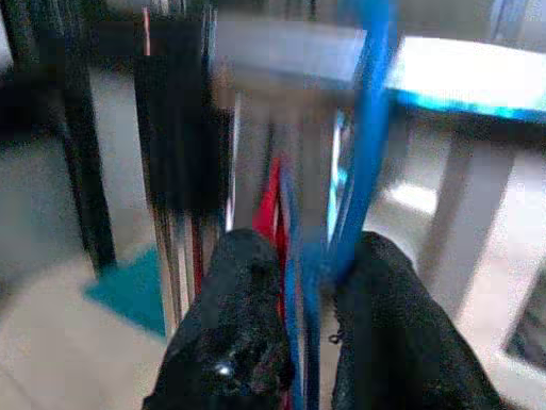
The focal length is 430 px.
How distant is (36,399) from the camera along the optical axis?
0.909m

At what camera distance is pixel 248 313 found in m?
0.067

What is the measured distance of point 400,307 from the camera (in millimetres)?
69

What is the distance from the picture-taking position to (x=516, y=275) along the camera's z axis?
0.461 metres

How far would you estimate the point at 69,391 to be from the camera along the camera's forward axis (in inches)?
36.43

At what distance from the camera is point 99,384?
0.940m

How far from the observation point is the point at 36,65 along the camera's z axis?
97.5 centimetres

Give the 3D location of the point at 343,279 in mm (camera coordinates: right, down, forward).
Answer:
(13, 14, 81)

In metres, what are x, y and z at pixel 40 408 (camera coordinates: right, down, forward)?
(-0.491, 0.430, 0.894)

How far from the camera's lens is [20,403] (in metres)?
0.905

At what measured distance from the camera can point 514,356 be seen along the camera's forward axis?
499 mm
